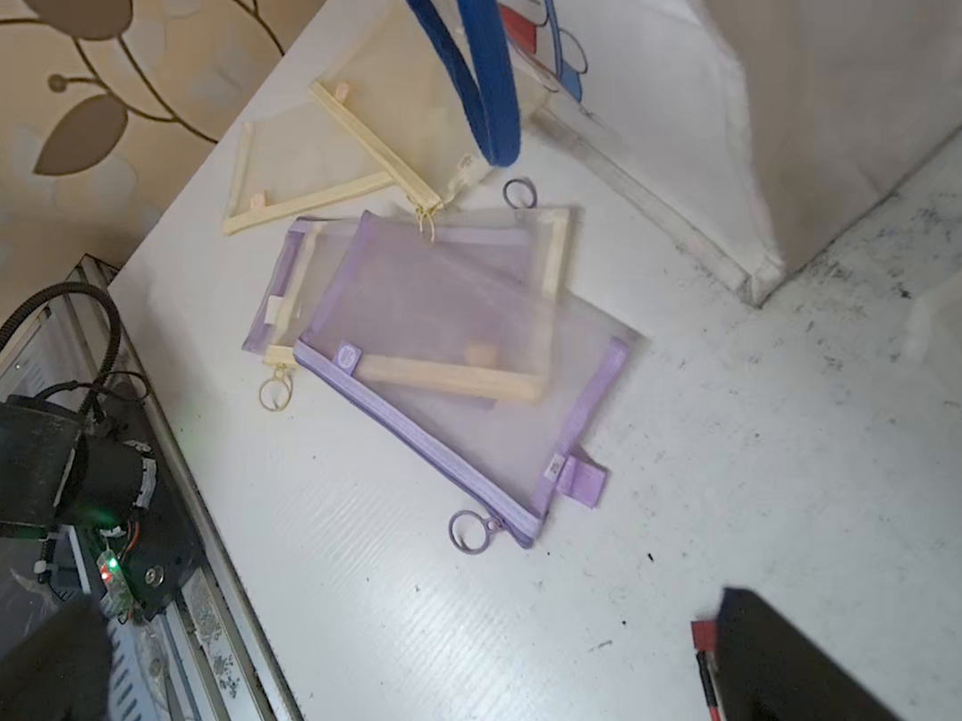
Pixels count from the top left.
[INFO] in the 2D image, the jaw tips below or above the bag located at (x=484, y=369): below
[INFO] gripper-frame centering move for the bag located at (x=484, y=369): 0.051 m right and 0.121 m down
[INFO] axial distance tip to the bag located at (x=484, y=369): 0.253 m
